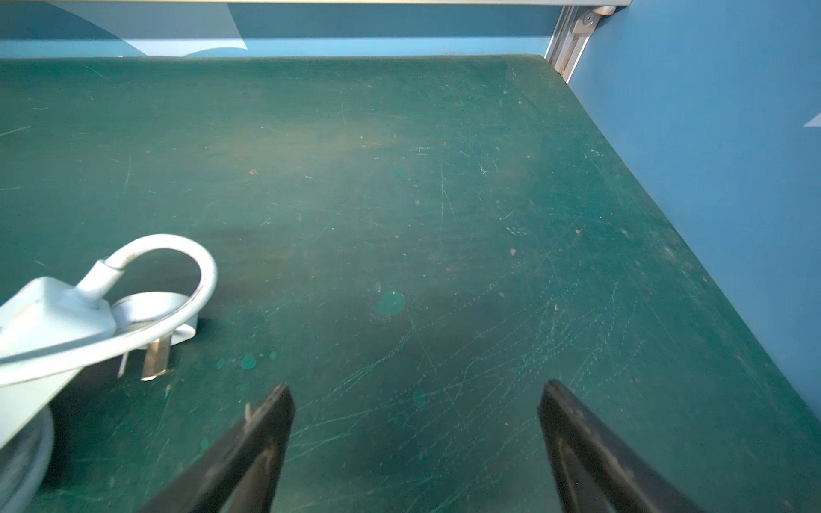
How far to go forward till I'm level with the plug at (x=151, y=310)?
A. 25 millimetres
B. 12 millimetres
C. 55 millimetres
C. 55 millimetres
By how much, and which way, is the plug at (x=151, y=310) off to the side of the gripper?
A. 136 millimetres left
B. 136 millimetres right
A. 136 millimetres left
